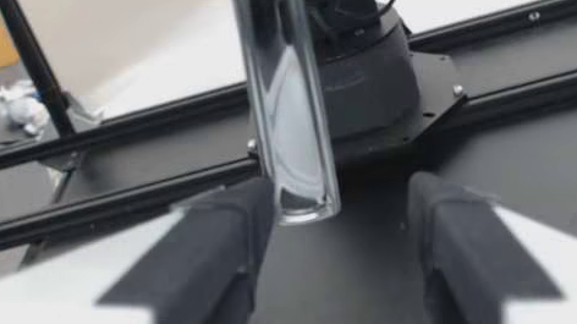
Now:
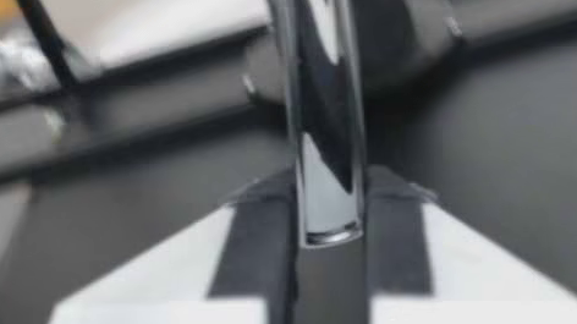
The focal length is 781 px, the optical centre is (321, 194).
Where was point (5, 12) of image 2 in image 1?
[10, 62]
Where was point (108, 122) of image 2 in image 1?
[108, 179]
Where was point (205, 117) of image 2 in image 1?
[207, 174]
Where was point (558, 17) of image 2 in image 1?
[560, 74]
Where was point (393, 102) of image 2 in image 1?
[395, 159]
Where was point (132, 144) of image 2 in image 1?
[133, 201]
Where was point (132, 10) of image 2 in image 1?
[134, 65]
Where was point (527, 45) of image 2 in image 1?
[530, 102]
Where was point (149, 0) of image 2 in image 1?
[152, 55]
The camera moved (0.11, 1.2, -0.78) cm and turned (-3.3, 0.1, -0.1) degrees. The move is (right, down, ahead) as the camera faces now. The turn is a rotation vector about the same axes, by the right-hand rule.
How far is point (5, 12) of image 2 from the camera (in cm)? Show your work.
Same point in image 1: (10, 62)
Lens distortion: small
With the camera's turn undone = (10, 62) rotated by (3.3, -0.1, 0.1) degrees = (5, 15)
Parallax in y = 15 - 12 = 3 px, too small to triangulate
Estimated depth ≈ 392.7 cm
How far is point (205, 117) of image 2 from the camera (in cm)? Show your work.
Same point in image 1: (207, 174)
Lens distortion: small
With the camera's turn undone = (207, 174) rotated by (3.3, -0.1, 0.1) degrees = (205, 129)
Parallax in y = 129 - 117 = 12 px
Pixels from centre = 129 - 194 = -65 px
Depth = (focal length × move down - pixels from centre × move ahead) / parallax = (781 × 1.2 - (-65) × (-0.78)) / 12 = (937.2 - 50.7) / 12 = 886.5 / 12 = 73.9 cm
